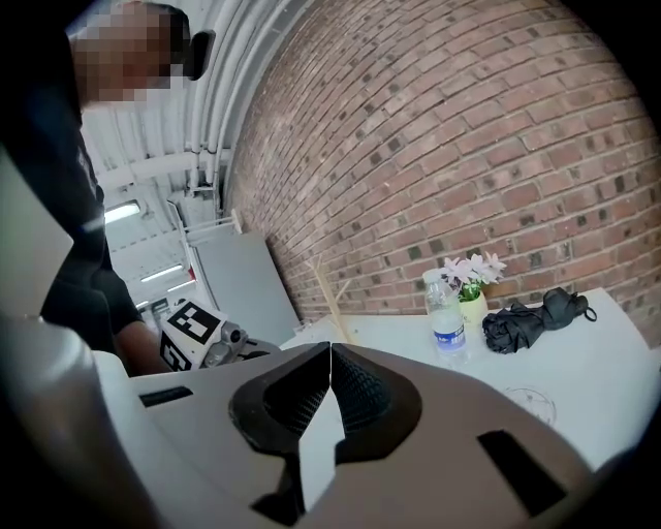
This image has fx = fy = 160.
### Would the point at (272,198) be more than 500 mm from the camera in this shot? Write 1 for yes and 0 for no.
1

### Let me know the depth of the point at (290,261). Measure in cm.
111.8 cm.

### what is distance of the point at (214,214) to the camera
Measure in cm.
210.7 cm.

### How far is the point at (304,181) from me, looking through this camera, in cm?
74.6 cm.

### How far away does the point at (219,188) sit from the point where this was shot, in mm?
1998 mm.

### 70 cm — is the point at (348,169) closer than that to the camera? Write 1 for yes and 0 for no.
1

